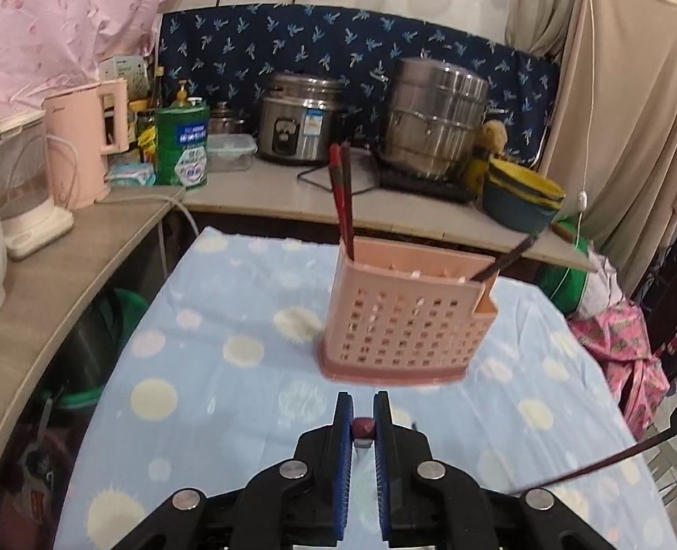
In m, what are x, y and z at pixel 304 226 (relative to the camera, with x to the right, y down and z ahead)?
(-0.070, -0.101, 0.726)

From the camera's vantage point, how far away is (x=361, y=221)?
2.329ft

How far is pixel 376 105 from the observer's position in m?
1.12

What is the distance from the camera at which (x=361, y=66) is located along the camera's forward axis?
102.9 centimetres

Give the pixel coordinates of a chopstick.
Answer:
[362,428]

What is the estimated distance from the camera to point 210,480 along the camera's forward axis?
0.25m

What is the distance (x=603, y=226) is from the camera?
1136 mm

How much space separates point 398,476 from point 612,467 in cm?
44.6

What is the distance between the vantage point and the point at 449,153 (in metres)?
0.85

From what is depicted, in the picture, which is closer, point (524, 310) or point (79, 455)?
point (79, 455)

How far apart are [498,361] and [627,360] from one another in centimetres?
71.6

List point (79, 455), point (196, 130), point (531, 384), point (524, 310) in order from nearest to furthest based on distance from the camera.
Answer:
point (79, 455), point (531, 384), point (524, 310), point (196, 130)

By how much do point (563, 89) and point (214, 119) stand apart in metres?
1.17

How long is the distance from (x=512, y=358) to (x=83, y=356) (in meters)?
0.73

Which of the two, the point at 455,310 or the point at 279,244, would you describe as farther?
the point at 279,244

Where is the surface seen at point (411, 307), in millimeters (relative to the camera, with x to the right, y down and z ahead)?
(70, 30, 328)

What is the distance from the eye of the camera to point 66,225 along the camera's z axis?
46.5 centimetres

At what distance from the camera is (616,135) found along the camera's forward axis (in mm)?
920
